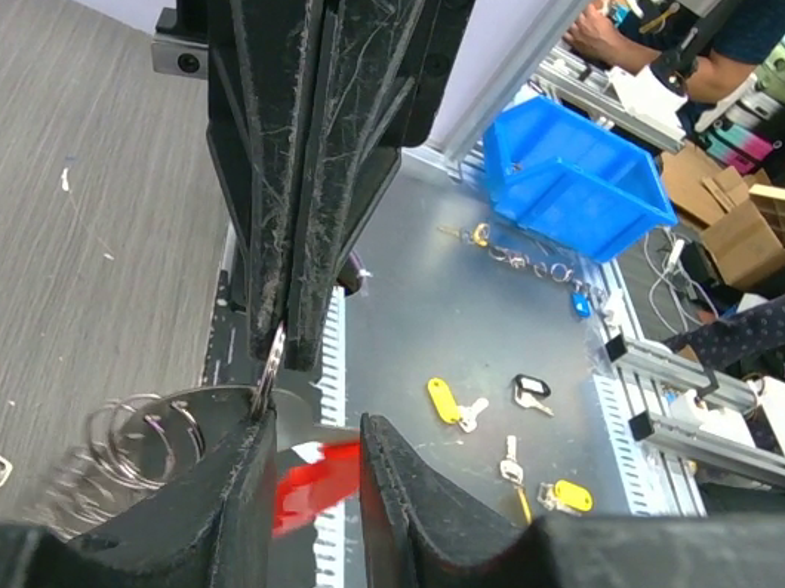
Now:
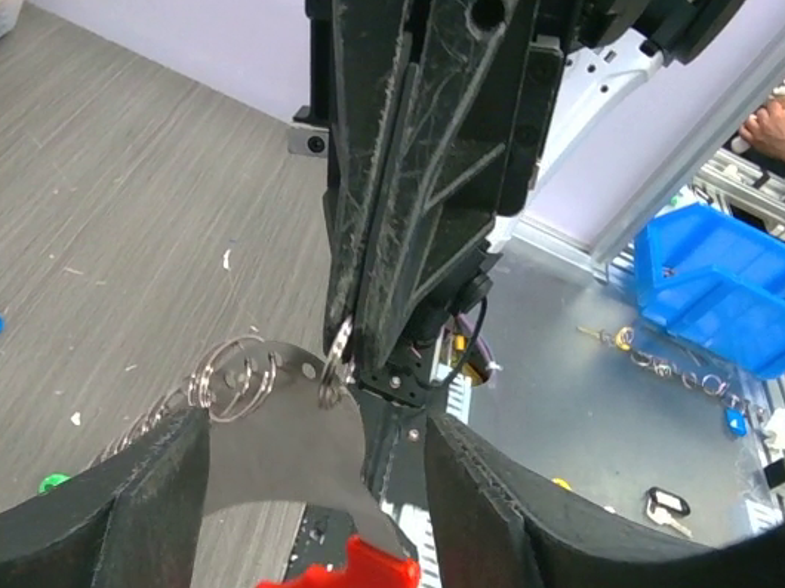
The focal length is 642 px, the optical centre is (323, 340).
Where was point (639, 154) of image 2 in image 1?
[485, 47]
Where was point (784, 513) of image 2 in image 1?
[623, 382]
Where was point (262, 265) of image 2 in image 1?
[108, 184]
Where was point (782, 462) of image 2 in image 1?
[620, 337]
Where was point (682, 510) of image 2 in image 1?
[543, 392]
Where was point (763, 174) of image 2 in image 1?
[586, 67]
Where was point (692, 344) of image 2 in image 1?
[539, 235]
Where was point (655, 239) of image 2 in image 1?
[502, 135]
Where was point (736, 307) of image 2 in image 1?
[577, 197]
